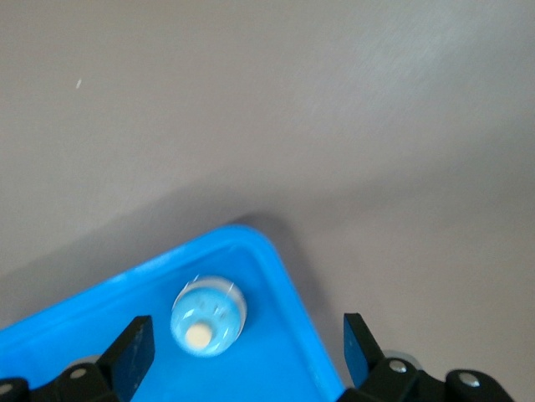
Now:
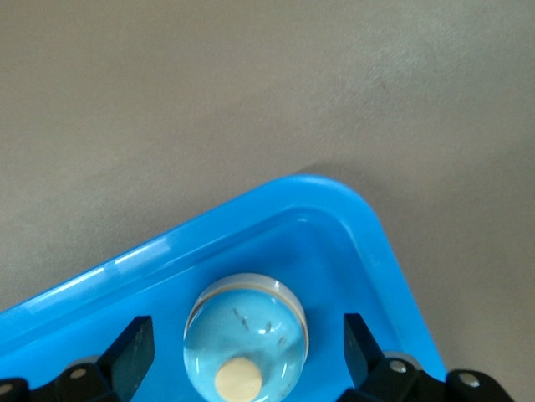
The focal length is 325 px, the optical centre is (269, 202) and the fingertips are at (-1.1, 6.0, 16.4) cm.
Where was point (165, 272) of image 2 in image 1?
[162, 275]
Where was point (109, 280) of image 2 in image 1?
[127, 279]
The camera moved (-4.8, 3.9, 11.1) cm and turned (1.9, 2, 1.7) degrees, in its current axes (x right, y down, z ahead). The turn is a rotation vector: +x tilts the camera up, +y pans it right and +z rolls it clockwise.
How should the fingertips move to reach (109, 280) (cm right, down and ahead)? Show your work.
Match in image 1: (127, 279)
Lens distortion: small
Corrected for the turn = (127, 279) rotated by (-1.9, -2, -1.7) degrees = (115, 296)
Parallax in y = 296 - 280 = 16 px
Pixels from centre = 296 - 202 = 94 px
Depth = (focal length * move down - pixels from centre * move ahead) / parallax = (325 * 3.9 - 94 * 11.1) / 16 = (1267.5 - 1043.4) / 16 = 224.1 / 16 = 14.0 cm
Right of the camera = (x - centre x) * depth / focal length = (109 - 269) * 14.0 / 325 = -6.9 cm
Down from the camera = (y - centre y) * depth / focal length = (280 - 202) * 14.0 / 325 = 3.4 cm
From the fingertips = (right, down, depth) - fingertips = (-6.9, 3.4, 14.0) - (-1.1, 6.0, 16.4) = (-5.8, -2.6, -2.4) cm
Between the fingers? no
